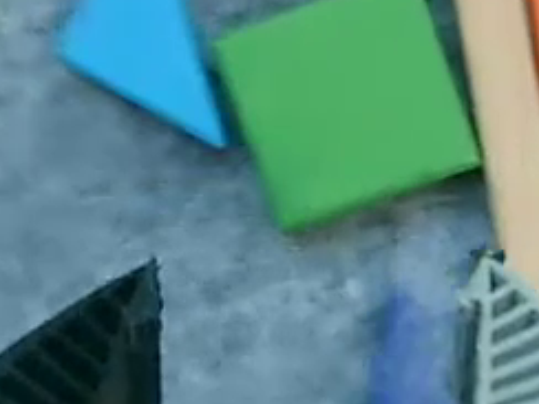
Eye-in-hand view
The true width of the green square is 3.5 centimetres.
The depth of the green square is 16.6 centimetres.
